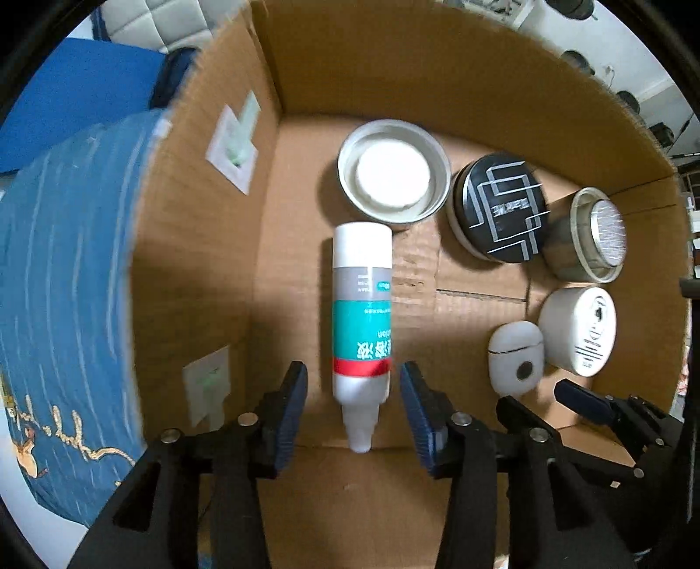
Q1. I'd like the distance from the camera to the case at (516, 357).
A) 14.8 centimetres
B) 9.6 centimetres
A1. A

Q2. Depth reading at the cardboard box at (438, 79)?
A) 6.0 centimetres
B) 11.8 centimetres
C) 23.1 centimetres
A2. B

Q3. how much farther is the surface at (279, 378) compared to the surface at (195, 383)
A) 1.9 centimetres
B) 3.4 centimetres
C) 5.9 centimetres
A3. C

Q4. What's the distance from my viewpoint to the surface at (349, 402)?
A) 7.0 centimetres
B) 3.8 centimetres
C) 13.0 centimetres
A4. C

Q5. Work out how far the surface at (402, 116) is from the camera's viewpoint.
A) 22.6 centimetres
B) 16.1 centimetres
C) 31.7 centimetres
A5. B

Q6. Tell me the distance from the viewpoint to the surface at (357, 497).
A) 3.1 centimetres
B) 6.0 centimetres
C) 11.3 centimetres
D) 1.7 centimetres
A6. C

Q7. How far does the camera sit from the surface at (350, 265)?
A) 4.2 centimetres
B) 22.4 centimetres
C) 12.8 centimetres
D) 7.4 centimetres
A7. C

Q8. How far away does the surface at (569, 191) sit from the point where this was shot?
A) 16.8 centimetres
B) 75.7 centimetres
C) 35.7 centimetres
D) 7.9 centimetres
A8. A

